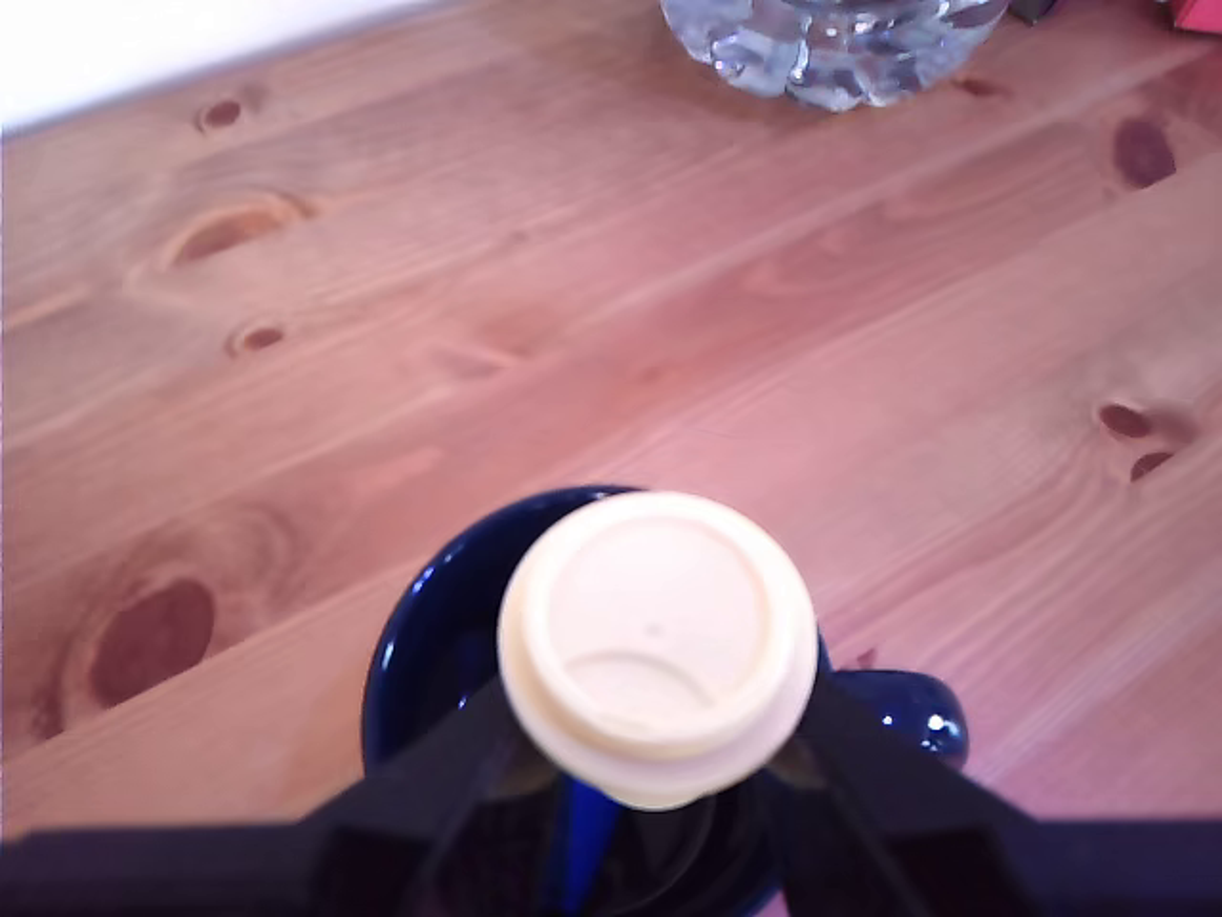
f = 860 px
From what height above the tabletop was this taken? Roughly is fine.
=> 243 millimetres
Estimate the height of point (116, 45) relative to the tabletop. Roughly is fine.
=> 21 millimetres
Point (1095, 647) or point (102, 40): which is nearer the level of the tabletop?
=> Point (1095, 647)
